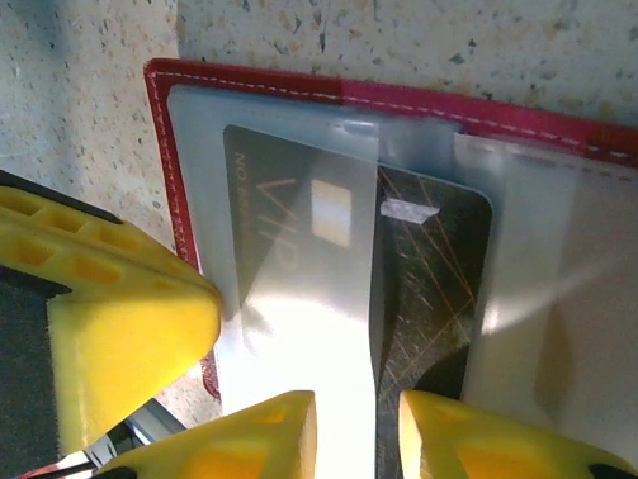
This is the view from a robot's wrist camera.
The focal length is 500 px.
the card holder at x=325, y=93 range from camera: 8.5 cm
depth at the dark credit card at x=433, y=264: 7.6 cm
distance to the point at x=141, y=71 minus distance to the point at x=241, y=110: 3.8 cm
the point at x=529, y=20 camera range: 6.1 cm
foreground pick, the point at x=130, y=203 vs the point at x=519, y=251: The point at x=519, y=251
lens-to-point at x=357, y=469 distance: 11.3 cm
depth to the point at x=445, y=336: 7.9 cm
